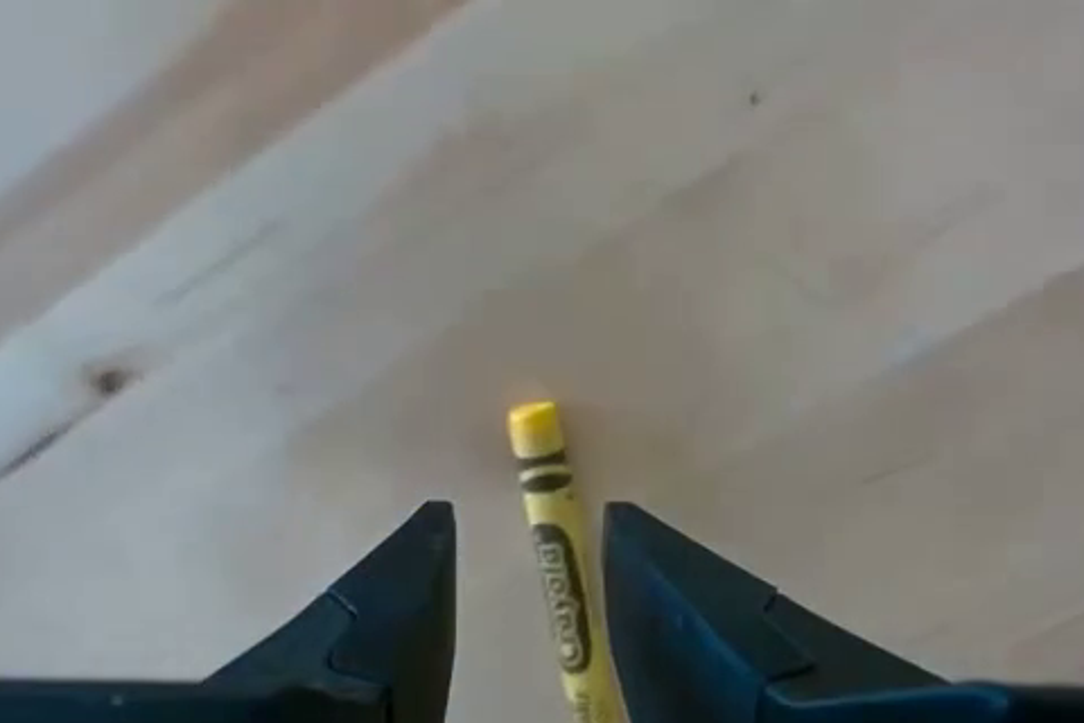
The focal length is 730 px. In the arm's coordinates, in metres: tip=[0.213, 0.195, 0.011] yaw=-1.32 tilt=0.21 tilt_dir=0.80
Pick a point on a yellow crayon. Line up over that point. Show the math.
Yellow crayon: at (538, 439)
Spot straight below the gripper: (540, 500)
Error right in the picture ≈ 0.000 m
Error up in the picture ≈ 0.011 m
Picture right, in the arm's axes = (cos(yaw), sin(yaw)) = (cos(-1.32), sin(-1.32)) = (0.248, -0.969)
Picture up, in the arm's axes = (-sin(yaw), cos(yaw)) = (0.969, 0.248)
Move = error right × picture right + error up × picture up = 0.000 × (0.248, -0.969) + 0.011 × (0.969, 0.248) = (0.011, 0.003) m
New position = tip + move = (0.213, 0.195) + (0.011, 0.003) = (0.224, 0.198) m
Distance to move = √(0.011² + 0.003²) = 0.011 m
Lined up before moving (within 0.02 m)? 0.011 < 0.02, so yes
